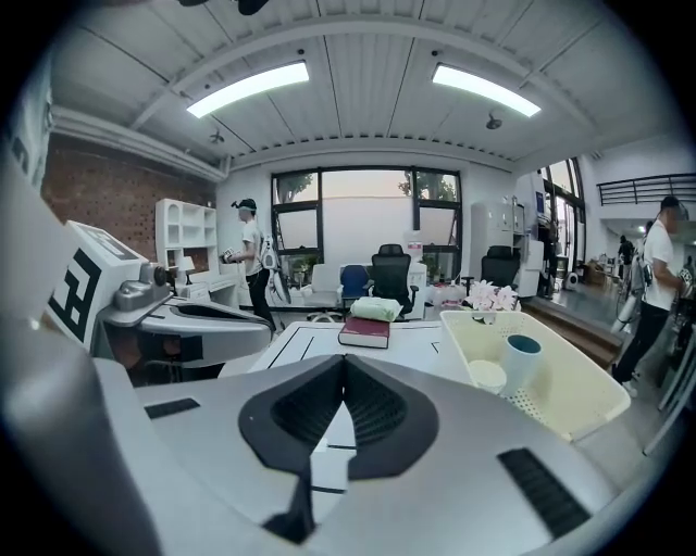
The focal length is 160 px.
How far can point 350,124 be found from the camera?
1846 millimetres

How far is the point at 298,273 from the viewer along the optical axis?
3022 millimetres

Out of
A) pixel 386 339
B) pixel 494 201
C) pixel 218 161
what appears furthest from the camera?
pixel 218 161

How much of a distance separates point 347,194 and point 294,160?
3.629 ft

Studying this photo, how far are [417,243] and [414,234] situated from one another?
0.491 feet

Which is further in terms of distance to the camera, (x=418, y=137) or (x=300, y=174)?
(x=300, y=174)

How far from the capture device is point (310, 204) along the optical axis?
2757mm

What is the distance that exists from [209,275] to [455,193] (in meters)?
4.667

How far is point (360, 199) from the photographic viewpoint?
8.981ft

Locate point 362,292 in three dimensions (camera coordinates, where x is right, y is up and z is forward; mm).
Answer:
(219, -246, 2406)

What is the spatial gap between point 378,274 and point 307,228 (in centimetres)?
159.5

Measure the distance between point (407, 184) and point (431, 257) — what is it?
56.87 inches

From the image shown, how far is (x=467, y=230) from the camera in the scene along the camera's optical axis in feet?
8.291

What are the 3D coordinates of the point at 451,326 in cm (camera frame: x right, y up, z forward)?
(27.0, -13.1, 37.7)

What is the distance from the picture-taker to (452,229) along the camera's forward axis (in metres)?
2.781

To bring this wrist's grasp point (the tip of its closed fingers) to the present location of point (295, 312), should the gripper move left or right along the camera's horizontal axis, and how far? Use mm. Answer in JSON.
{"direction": "left", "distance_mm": 931}

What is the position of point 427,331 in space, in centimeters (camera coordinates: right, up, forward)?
(29.7, -20.7, 55.9)

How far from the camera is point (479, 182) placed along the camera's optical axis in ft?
7.318

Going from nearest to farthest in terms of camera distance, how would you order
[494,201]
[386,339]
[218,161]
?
1. [386,339]
2. [494,201]
3. [218,161]

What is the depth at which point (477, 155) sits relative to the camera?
2047 millimetres

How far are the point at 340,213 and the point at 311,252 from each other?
0.875 m

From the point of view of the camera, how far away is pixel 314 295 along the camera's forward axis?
244.3 centimetres

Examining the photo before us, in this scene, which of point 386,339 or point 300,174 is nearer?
point 386,339

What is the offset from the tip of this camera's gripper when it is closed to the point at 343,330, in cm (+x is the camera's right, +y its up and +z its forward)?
(-0.8, -12.3, 40.8)

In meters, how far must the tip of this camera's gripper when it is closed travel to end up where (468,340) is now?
0.436

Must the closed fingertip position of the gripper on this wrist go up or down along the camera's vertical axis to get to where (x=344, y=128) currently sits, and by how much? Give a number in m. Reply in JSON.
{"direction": "up", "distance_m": 2.225}

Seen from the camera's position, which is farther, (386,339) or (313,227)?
(313,227)
